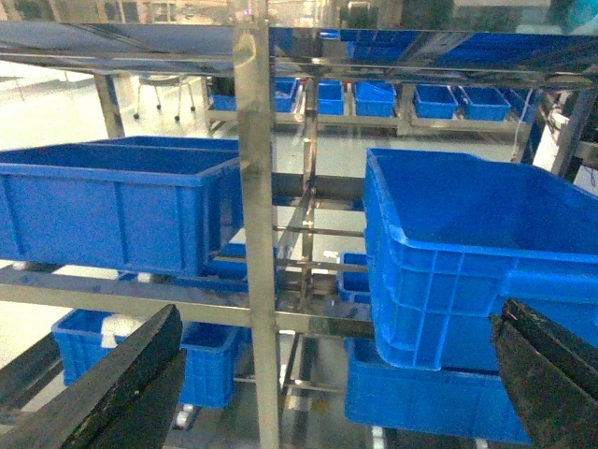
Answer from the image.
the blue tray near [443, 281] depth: 38.2 centimetres
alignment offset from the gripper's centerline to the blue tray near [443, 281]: 13.1 centimetres to the right / 16.7 centimetres down
